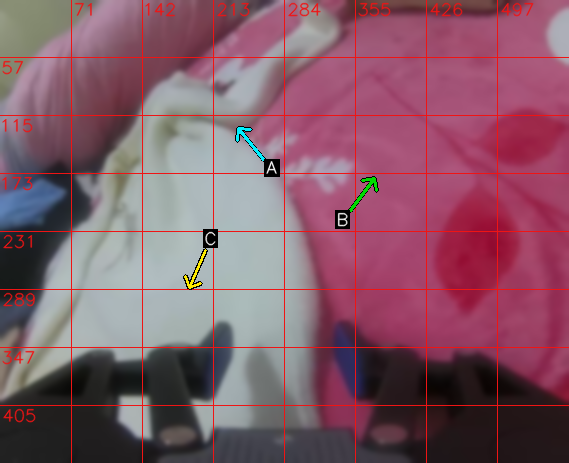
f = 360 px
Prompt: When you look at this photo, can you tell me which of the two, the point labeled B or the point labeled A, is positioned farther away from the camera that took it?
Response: the point labeled A

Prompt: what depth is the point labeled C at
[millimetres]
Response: ~228 mm

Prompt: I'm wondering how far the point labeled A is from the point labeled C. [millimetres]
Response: ~196 mm

